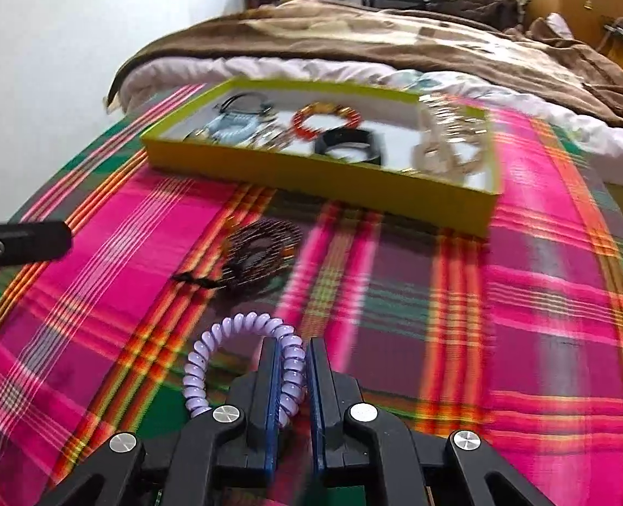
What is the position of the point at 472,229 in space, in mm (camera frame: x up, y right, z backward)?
(15, 99, -190)

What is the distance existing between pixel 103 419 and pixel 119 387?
0.062 feet

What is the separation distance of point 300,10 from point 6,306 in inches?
50.27

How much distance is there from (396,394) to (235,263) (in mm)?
102

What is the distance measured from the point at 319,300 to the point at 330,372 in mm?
70

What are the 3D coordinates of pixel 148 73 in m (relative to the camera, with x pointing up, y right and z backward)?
(0.461, -0.403, -0.688)

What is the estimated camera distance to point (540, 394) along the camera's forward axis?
0.395ft

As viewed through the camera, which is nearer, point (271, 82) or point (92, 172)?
point (92, 172)

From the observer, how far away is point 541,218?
0.674 feet

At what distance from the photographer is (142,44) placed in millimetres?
1342

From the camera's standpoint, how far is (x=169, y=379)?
0.136 m

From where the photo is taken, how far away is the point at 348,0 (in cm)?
213.5

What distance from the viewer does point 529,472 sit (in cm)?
9.5

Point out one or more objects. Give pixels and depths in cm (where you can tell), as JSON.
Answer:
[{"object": "yellow-green tray", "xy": [309, 177], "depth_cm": 21.3}, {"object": "dark bead string", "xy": [257, 253]}, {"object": "lilac spiral hair tie", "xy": [217, 340]}]

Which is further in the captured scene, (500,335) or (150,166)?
(150,166)

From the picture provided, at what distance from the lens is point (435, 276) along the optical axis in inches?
6.83

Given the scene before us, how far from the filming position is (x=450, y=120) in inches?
7.84

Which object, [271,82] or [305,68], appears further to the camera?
[305,68]
